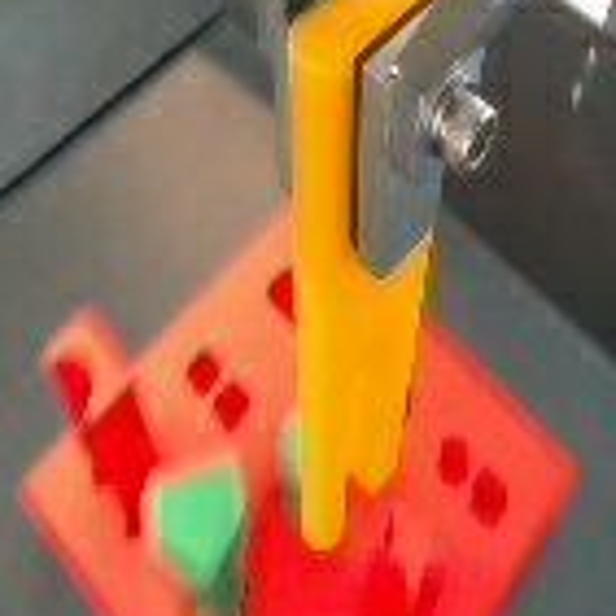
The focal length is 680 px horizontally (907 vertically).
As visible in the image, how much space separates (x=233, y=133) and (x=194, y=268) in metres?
0.11

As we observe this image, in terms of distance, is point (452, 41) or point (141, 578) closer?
point (452, 41)

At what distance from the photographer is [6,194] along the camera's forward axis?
0.54 meters

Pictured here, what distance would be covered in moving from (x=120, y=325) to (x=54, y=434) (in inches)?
2.90

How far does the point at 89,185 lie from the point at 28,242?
5.8 centimetres

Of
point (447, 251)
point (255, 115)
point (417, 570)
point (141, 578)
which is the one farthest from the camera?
point (255, 115)

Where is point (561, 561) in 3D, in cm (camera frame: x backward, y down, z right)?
(-42.4, 12.0, 16.1)

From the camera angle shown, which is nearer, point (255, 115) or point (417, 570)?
point (417, 570)

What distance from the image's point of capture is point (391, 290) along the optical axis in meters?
0.18

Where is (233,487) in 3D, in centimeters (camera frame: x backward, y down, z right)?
(-28.2, 5.6, -3.1)

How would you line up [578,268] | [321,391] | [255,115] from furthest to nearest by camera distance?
1. [255,115]
2. [578,268]
3. [321,391]

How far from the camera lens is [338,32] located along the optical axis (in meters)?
0.13

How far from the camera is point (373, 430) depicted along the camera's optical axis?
8.87 inches

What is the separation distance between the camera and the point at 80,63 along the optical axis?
569 millimetres

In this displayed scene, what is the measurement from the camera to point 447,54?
0.11 metres

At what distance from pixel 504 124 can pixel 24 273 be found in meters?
0.36

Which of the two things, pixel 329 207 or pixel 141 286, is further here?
pixel 141 286

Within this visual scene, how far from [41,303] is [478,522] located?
32.7 cm

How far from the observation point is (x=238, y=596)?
0.33 meters

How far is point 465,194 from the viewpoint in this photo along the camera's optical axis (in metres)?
0.52

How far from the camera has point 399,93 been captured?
119 mm

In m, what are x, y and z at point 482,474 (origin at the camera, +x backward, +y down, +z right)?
(-0.399, 0.074, 0.103)

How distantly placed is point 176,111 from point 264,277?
7.53 inches
